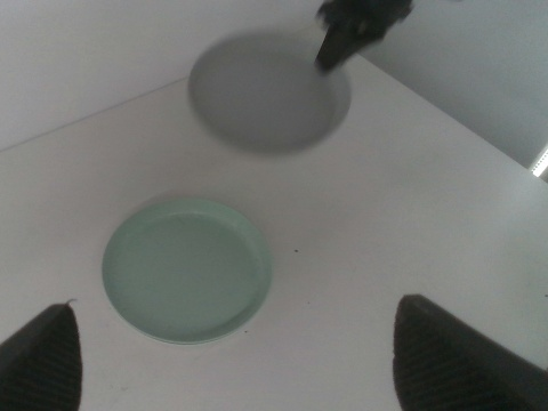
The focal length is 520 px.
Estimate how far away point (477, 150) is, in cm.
73.3
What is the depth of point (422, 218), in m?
0.650
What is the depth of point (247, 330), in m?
0.541
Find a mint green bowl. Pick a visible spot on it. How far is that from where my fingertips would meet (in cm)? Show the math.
Where the fingertips would meet: pixel (241, 332), depth ≈ 11.9 cm
Mint green bowl: pixel (187, 267), depth ≈ 57.9 cm
Ahead = object depth - fingertip depth = 57.9 - 11.9 = 46.0 cm
Right of the fingertips ≈ -4.5 cm
Down from the fingertips ≈ 3.8 cm
Distance = √(ahead² + right² + down²) = √(46.0² + (-4.5)² + 3.8²) = 46.4 cm
